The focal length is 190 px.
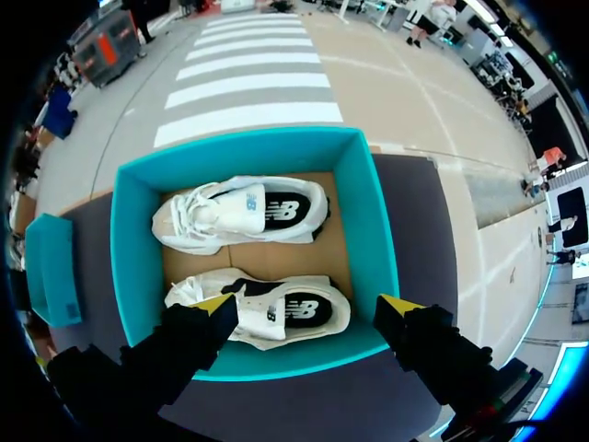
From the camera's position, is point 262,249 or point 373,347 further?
point 262,249

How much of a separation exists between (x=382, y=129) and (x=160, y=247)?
1.653 m

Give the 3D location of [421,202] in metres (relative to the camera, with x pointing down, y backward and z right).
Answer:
(-0.059, -0.408, 0.276)

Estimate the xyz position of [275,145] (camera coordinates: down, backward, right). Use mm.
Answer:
(-113, -253, -44)

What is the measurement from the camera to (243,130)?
1.179 m

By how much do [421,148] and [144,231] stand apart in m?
1.896

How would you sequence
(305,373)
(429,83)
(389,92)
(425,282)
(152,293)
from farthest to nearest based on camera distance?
(429,83)
(389,92)
(425,282)
(152,293)
(305,373)

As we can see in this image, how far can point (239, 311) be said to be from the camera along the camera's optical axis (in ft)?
0.704

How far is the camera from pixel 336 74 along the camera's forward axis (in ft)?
4.730

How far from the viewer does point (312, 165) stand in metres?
0.333

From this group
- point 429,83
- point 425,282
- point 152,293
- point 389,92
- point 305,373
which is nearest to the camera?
point 305,373

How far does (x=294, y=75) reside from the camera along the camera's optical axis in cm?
135.1

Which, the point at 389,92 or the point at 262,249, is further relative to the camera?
the point at 389,92

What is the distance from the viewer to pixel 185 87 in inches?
46.13

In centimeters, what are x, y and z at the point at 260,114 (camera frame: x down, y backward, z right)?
(-81.9, -122.3, -34.0)

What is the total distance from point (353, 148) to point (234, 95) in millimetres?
1497

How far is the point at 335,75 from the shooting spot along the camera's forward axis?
56.56 inches

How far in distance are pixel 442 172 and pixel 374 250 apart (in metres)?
1.734

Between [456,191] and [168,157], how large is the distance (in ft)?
6.738

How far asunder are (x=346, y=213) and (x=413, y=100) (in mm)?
2135

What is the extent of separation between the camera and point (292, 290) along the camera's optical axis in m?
0.234

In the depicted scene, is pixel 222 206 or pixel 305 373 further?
pixel 222 206

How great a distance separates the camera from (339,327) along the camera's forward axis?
20.8 cm
